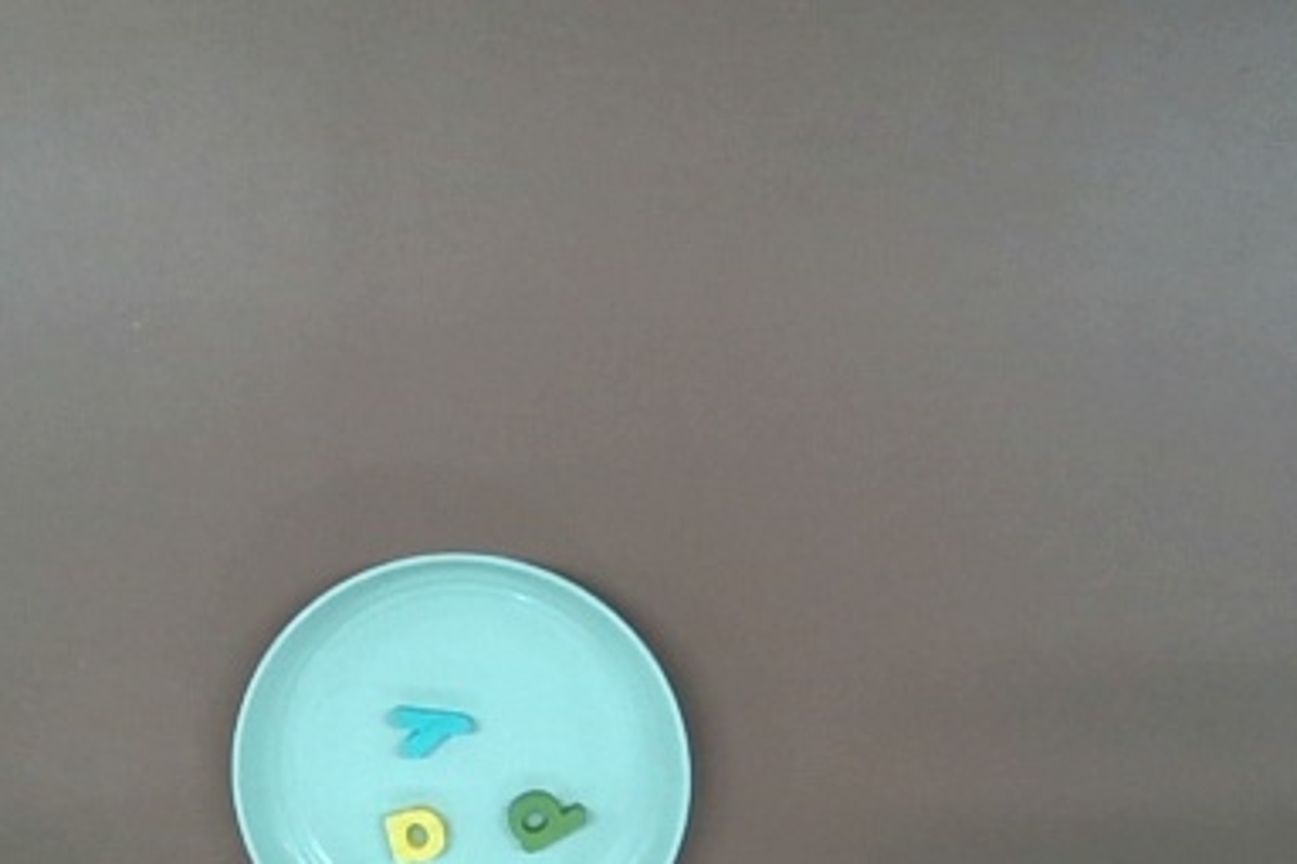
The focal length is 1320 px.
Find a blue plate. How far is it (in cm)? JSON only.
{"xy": [465, 774], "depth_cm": 58.7}
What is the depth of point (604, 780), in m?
0.582
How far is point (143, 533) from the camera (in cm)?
58.3
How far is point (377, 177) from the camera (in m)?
0.553
